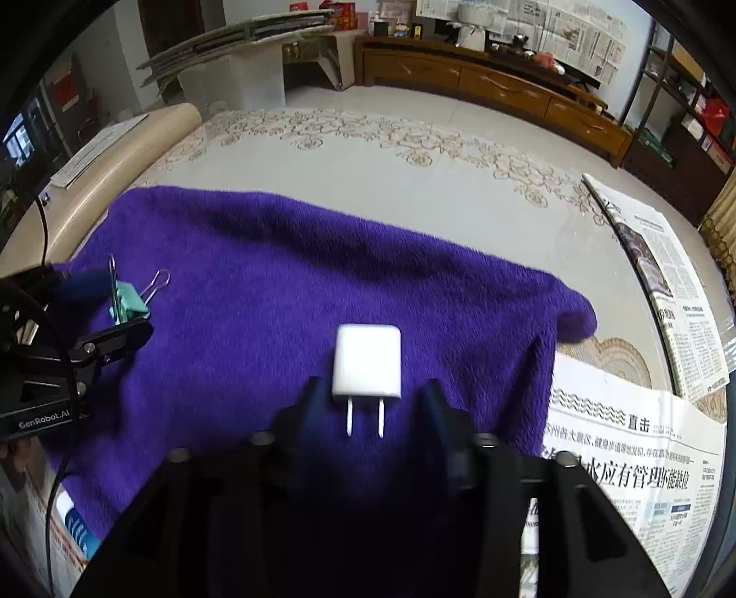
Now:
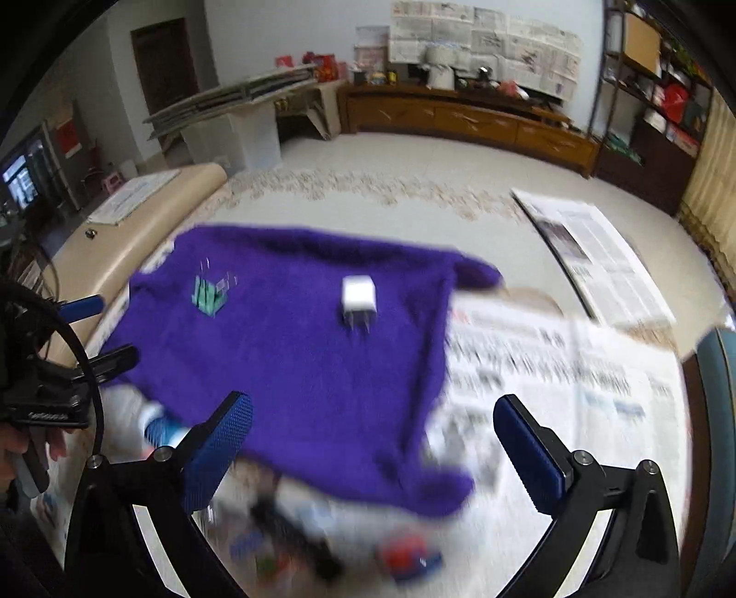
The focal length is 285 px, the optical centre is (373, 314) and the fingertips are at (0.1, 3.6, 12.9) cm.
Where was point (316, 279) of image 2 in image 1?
[289, 293]
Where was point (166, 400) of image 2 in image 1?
[70, 493]
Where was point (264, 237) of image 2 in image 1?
[214, 208]
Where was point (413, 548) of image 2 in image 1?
out of view
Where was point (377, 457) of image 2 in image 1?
out of view
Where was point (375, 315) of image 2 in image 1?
[397, 400]
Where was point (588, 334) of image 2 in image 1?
[676, 417]
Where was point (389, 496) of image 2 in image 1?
out of view
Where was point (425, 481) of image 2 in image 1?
out of view
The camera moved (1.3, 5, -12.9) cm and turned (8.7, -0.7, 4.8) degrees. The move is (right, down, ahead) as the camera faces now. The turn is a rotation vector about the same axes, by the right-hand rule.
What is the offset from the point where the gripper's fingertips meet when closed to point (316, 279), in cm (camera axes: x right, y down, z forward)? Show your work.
Match in image 1: (289, 293)
Lens distortion: small
Corrected for the turn = (289, 293) rotated by (-8.7, 0.7, -4.8) degrees = (293, 343)
Disparity in y = 343 - 279 = 64 px
Pixels from centre = 343 - 314 = 29 px
Depth = (focal length * move down - pixels from centre * move ahead) / disparity = (285 * 5 - 29 * (-12.9)) / 64 = (1425 - (-374.1)) / 64 = 1799.1 / 64 = 28.1 cm
Right of the camera = (x - centre x) * depth / focal length = (316 - 373) * 28.1 / 285 = -5.6 cm
Down from the camera = (y - centre y) * depth / focal length = (279 - 314) * 28.1 / 285 = -3.5 cm
From the fingertips = (right, down, depth) - fingertips = (-5.6, -3.5, 28.1) - (0.1, 3.6, 12.9) = (-5.7, -7.1, 15.2) cm
Would the fingertips close on that exact spot? no
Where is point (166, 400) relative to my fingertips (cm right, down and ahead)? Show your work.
Match in image 1: (70, 493)
Lens distortion: too large to triangulate
Estimated depth: about 17.0 cm
Right of the camera: about -16.1 cm
Down from the camera: about 6.7 cm
From the fingertips = (right, down, depth) - fingertips = (-16.1, 6.7, 17.0) - (0.1, 3.6, 12.9) = (-16.2, 3.1, 4.1) cm
Would the fingertips close on that exact spot? no
